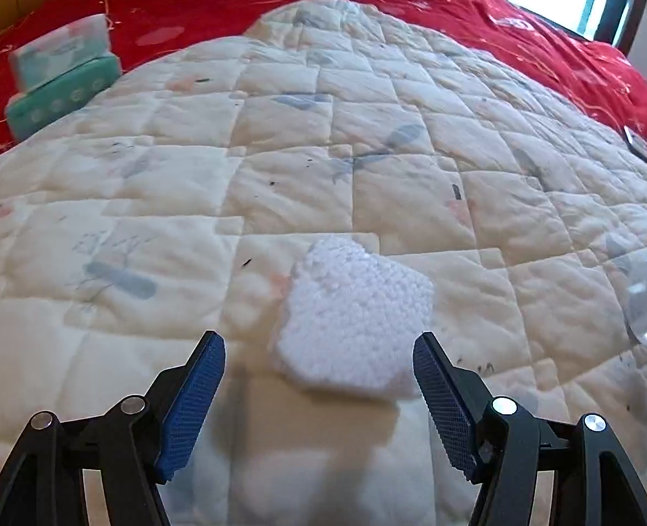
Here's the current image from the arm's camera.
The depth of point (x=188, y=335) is 13.9cm.
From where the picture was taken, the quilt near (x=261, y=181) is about 20.8cm away.
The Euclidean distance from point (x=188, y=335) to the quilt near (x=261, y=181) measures 11.0cm.
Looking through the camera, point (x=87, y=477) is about 8.7cm away.
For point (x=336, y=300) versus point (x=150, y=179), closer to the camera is point (x=336, y=300).
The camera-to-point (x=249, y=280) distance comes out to 16.3cm.
